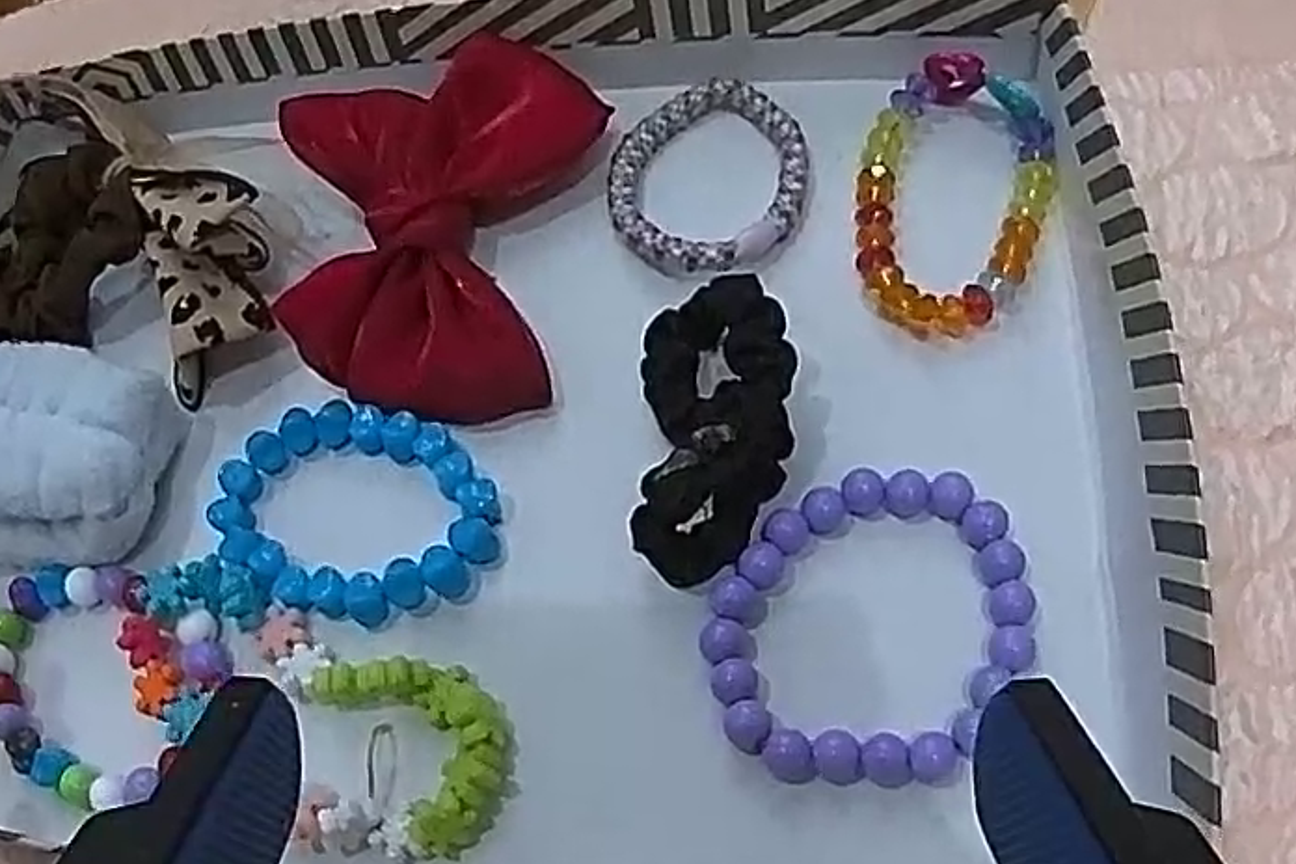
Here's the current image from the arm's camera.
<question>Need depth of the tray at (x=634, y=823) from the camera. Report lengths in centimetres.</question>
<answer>20.8 centimetres.</answer>
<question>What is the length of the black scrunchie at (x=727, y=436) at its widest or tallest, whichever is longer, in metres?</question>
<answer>0.065 metres.</answer>
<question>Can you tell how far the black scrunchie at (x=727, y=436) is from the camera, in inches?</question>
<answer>8.8 inches.</answer>
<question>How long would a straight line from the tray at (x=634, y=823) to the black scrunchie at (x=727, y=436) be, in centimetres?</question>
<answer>7.7 centimetres.</answer>
